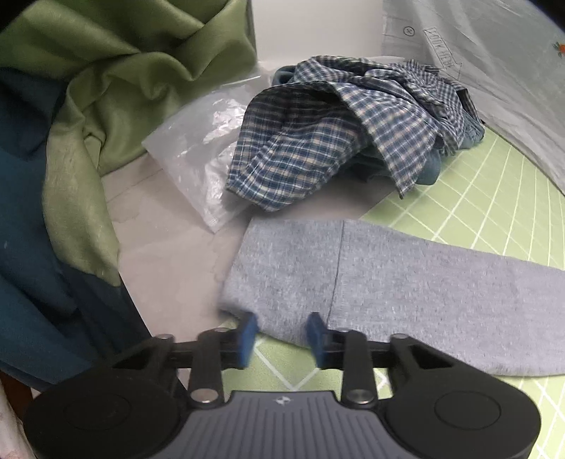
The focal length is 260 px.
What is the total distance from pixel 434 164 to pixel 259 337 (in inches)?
8.36

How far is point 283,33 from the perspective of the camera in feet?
1.073

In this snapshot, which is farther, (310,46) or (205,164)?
(310,46)

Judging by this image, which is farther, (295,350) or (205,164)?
(205,164)

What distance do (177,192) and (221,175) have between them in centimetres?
5.5

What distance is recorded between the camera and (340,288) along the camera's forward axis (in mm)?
184

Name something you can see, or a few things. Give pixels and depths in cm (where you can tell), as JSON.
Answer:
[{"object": "clear plastic bag", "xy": [198, 155]}, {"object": "crumpled blue plaid shirt", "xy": [335, 134], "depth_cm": 18.3}]

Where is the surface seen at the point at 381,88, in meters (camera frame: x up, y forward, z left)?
(0.162, 0.201, -0.094)

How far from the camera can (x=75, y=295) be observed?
0.219m

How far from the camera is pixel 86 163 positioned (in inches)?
7.78

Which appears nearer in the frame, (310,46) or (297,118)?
(297,118)

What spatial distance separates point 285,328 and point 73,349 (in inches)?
9.26

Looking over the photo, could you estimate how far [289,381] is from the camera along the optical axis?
149 millimetres

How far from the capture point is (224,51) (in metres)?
0.255

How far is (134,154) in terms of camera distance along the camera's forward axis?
0.900 feet

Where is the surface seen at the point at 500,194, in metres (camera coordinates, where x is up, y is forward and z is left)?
(0.088, 0.263, -0.299)

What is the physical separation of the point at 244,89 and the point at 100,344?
1.118 ft

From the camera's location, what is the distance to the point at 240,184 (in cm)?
19.1
